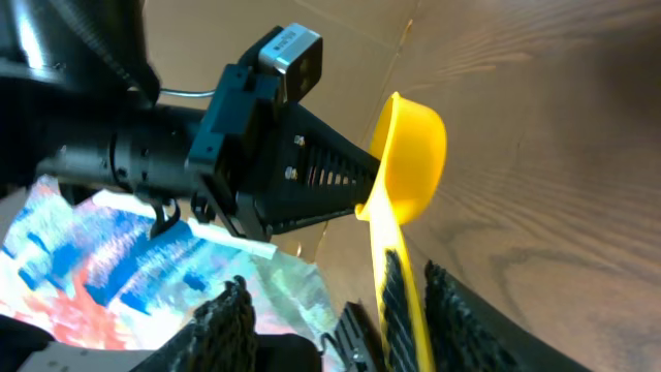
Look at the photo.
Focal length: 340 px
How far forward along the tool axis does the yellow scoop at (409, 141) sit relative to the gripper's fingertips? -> 0.068 m
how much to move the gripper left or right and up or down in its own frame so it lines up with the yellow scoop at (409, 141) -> right: 0.035 m, up: 0.028 m
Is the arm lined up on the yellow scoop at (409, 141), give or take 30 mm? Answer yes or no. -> no
